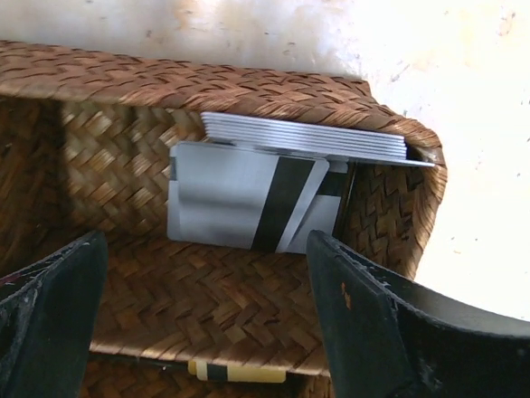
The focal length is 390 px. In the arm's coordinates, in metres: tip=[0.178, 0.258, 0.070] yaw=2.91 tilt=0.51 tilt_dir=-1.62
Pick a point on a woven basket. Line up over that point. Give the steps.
Woven basket: pixel (10, 136)
Spot straight below the gripper: (218, 189)
Offset right in the picture ≈ -0.080 m
Offset up in the picture ≈ 0.034 m
Picture right, in the arm's axes = (cos(yaw), sin(yaw)) = (cos(2.91), sin(2.91)) = (-0.973, 0.230)
Picture up, in the arm's axes = (-sin(yaw), cos(yaw)) = (-0.230, -0.973)
Move = offset right * picture right + offset up * picture up = -0.080 * (-0.973, 0.230) + 0.034 * (-0.230, -0.973) = (0.070, -0.051) m
New position = tip + move = (0.178, 0.258) + (0.070, -0.051) = (0.248, 0.207) m
Length of the move = sqrt(0.070^2 + (-0.051)^2) = 0.087 m
Lined up already (within 0.02 m)? 0.087 >= 0.02, so no
